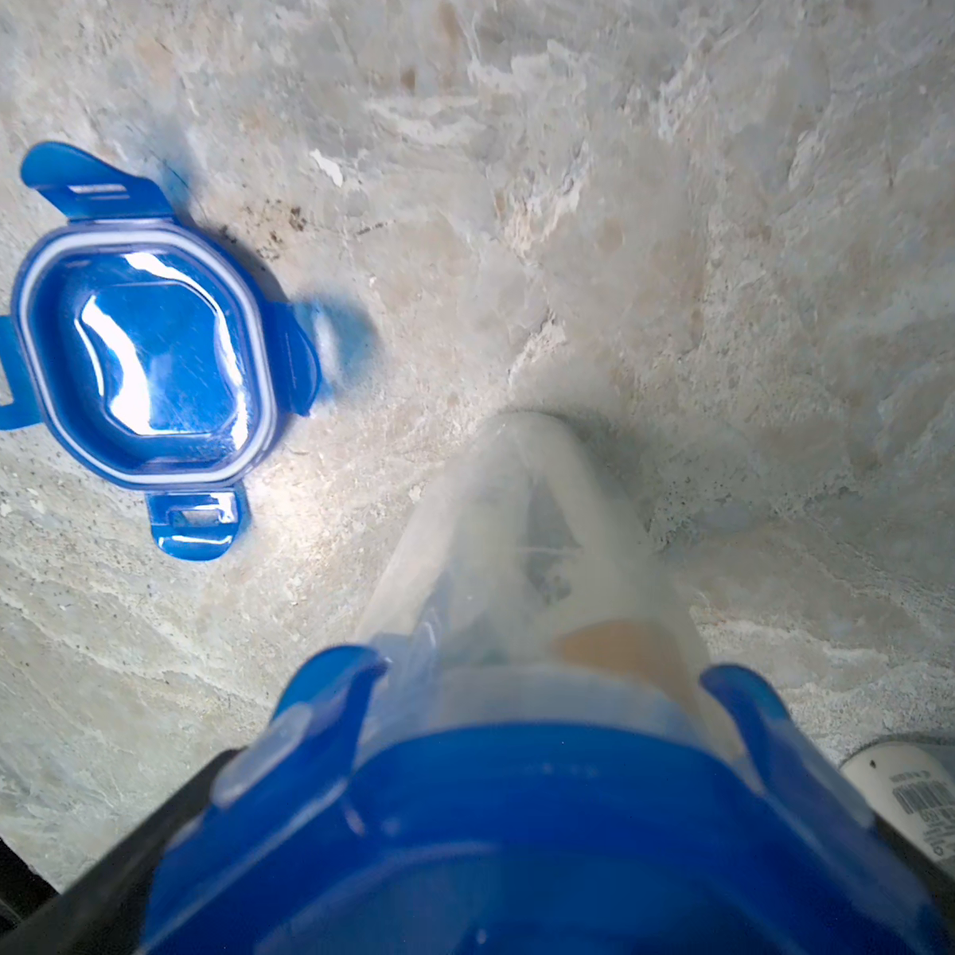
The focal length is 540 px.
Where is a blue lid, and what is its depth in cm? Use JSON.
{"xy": [146, 349], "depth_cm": 18.3}
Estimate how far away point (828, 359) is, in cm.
18.1
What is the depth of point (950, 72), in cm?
15.4
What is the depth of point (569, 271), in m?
0.17
